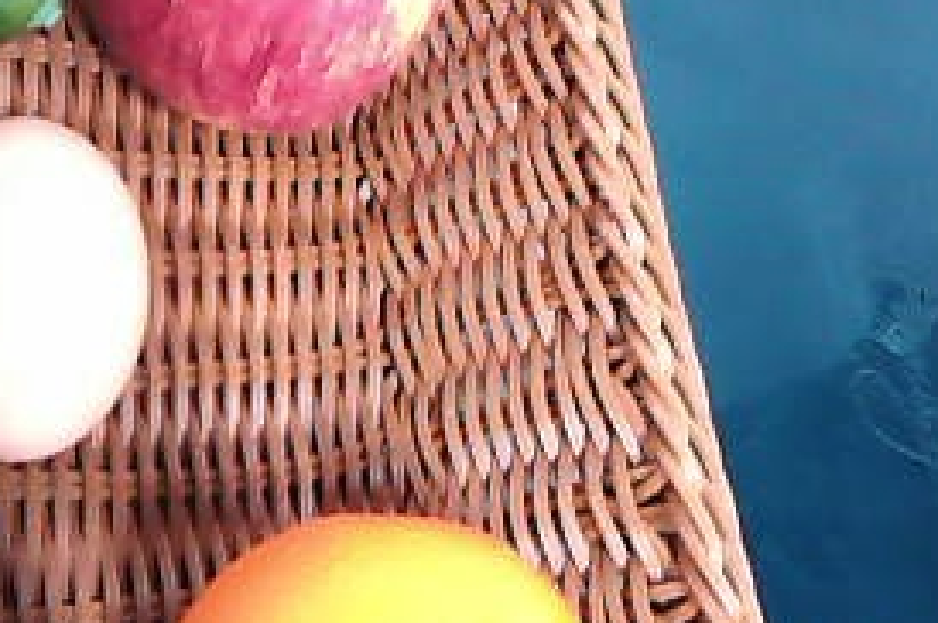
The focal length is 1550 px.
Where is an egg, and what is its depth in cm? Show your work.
Position in the image: (18, 272)
Edge pixels: (18, 118), (18, 460)
Span in the image = 460 - 118 = 342 px
Real span ≈ 5.8 cm
Depth = focal length * real span / span in the image = 1550 * 5.8 / 342 = 26.3 cm
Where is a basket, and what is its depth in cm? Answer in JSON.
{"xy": [422, 316], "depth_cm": 31.3}
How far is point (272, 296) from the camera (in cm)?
31.4
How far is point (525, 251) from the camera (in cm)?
29.7
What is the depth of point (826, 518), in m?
0.36
